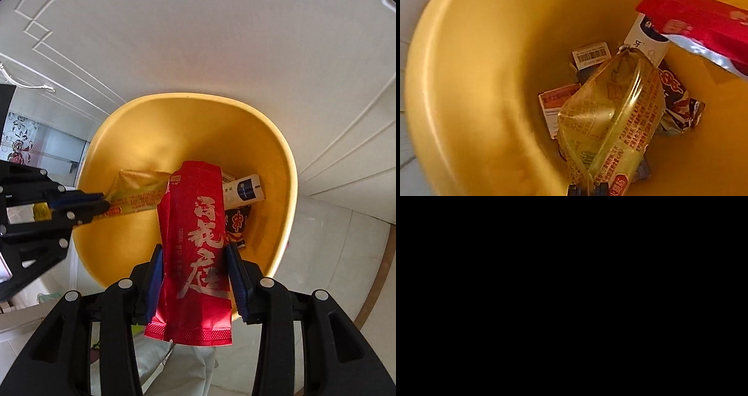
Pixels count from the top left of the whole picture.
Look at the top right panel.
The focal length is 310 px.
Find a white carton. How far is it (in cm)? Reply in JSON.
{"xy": [643, 38], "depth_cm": 26.2}
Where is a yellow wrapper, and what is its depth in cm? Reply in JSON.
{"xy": [615, 112], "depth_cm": 13.5}
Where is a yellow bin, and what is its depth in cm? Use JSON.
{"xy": [469, 47], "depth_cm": 16.2}
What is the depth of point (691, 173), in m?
0.28
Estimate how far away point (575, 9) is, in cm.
24.6
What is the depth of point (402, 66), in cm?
20.0
